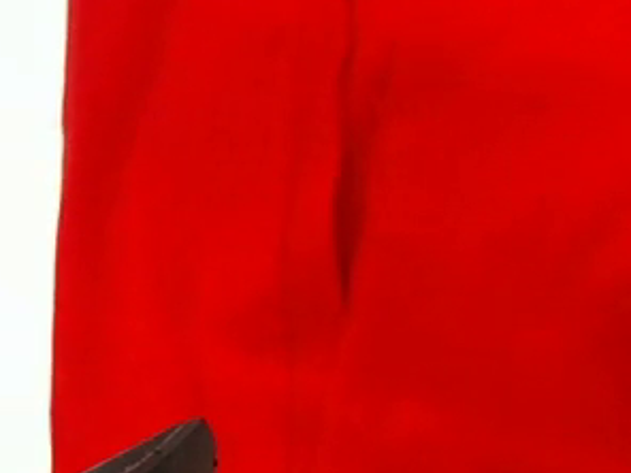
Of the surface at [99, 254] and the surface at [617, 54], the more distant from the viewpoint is the surface at [99, 254].
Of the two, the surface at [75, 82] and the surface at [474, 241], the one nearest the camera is the surface at [474, 241].
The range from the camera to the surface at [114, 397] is 0.31 m.
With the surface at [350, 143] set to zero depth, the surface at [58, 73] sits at 0.05 m.
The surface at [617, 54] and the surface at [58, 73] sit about 0.19 m from each other.
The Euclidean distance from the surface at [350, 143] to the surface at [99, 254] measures 0.10 m.
